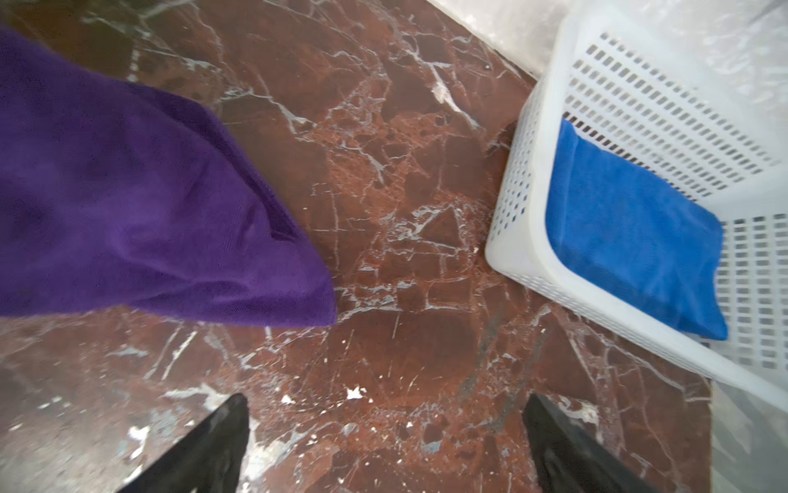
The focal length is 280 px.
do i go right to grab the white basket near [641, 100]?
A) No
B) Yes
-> B)
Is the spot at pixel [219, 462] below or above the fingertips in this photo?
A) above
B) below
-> B)
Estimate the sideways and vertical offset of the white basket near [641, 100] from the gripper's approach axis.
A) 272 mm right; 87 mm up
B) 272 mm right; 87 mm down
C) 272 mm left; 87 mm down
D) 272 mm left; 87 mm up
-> A)
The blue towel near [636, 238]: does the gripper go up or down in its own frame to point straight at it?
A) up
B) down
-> B)
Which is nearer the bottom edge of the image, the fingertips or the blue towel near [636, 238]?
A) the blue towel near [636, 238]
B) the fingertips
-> B)
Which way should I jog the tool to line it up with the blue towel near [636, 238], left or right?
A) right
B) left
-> A)
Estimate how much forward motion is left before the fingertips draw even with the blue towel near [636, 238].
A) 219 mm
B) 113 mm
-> A)
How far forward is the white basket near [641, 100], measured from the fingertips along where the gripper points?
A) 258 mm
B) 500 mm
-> A)
